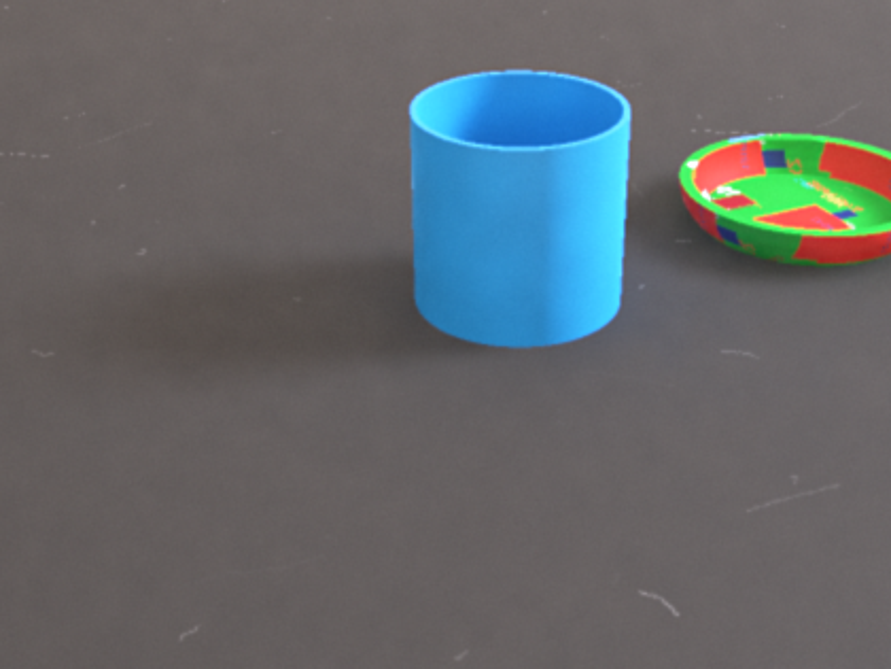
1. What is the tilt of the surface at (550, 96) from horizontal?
90 degrees
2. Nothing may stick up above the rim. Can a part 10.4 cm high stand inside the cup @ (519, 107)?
no
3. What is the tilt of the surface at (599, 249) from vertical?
0 degrees
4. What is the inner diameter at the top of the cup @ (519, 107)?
7.1 cm
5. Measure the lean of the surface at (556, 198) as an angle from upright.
0 degrees
